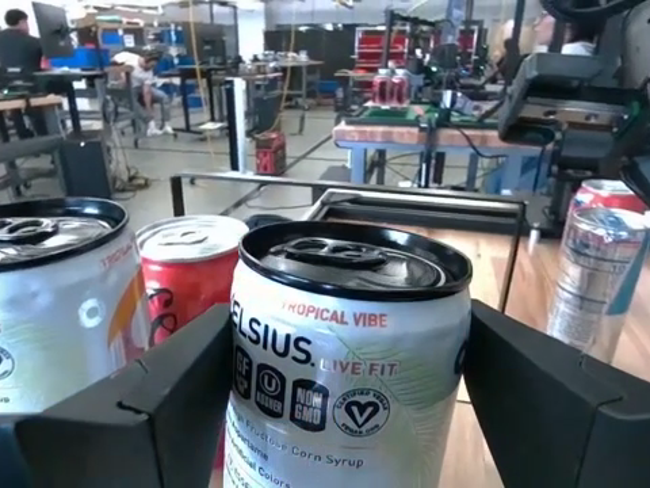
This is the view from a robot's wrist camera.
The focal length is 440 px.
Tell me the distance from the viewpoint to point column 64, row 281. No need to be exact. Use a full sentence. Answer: Point column 64, row 281 lies at roughly 11 centimeters from the camera.
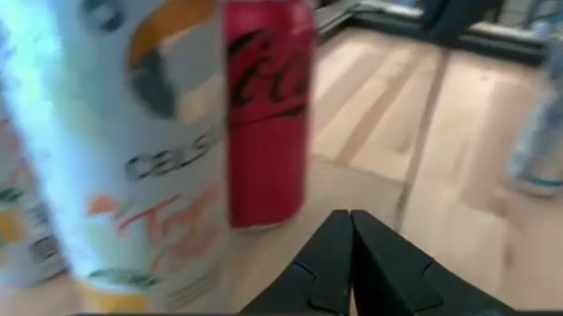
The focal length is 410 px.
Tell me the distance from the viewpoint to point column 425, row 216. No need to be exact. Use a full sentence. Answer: Point column 425, row 216 lies at roughly 31 centimeters from the camera.
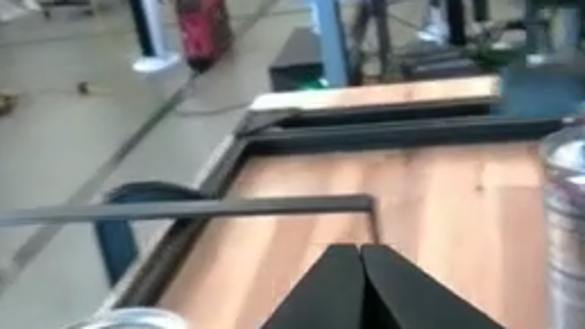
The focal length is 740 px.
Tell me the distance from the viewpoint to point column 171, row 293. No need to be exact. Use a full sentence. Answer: Point column 171, row 293 lies at roughly 55 centimeters from the camera.
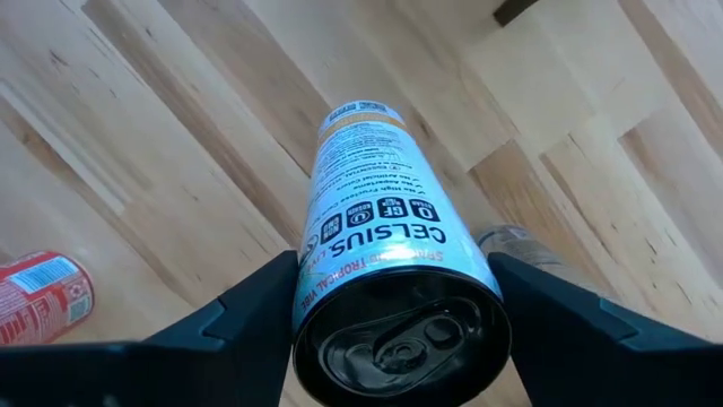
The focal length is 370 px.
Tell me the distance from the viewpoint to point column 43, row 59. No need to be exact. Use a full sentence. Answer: Point column 43, row 59 lies at roughly 25 centimeters from the camera.
